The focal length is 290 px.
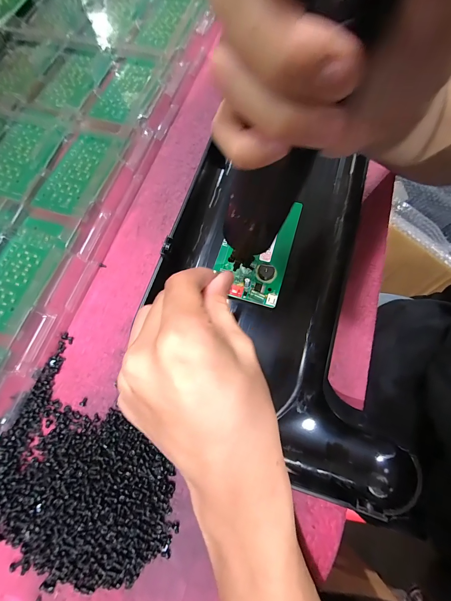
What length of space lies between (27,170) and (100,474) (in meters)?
0.286

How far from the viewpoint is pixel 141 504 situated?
7.76 inches

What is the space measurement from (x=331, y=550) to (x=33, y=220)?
0.360 meters

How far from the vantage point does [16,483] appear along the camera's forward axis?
0.203 metres

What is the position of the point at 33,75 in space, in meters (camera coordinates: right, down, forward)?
(-0.217, -0.255, 0.327)

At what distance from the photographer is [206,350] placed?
0.406 feet

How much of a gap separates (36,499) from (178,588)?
4.36 inches

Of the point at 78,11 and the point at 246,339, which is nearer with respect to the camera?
the point at 246,339

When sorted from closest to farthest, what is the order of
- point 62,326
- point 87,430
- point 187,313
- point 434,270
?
point 187,313
point 87,430
point 62,326
point 434,270

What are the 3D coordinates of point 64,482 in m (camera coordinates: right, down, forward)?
(-0.111, 0.125, 0.198)

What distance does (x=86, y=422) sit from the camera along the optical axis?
8.68 inches

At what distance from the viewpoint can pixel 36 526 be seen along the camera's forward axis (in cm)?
18.9

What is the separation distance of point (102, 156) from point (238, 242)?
174 millimetres

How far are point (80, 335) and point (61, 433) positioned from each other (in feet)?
0.249

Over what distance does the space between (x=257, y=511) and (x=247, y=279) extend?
0.160 m

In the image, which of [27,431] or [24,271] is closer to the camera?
[27,431]

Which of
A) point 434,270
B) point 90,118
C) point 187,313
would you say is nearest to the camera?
point 187,313

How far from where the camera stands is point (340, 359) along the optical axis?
9.19 inches

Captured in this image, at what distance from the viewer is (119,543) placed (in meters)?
0.186

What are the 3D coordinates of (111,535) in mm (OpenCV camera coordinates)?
(-73, 151, 186)

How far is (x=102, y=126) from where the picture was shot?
0.990ft

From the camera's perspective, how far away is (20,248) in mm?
261

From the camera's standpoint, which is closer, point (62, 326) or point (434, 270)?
point (62, 326)
